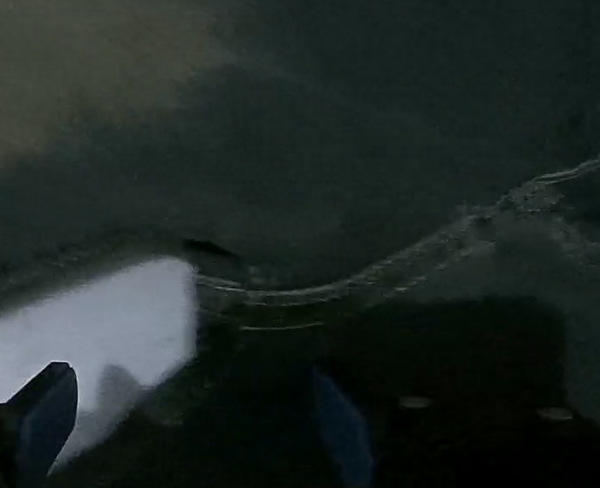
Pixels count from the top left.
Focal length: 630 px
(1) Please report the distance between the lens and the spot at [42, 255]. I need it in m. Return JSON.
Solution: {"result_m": 0.174}
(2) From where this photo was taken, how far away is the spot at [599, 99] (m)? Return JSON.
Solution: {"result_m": 0.202}
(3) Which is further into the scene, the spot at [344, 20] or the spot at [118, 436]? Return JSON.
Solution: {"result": "spot at [344, 20]"}
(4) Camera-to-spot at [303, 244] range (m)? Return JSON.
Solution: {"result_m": 0.182}
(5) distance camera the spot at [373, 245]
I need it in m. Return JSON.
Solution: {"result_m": 0.182}
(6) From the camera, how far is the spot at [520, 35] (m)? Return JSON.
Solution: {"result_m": 0.207}
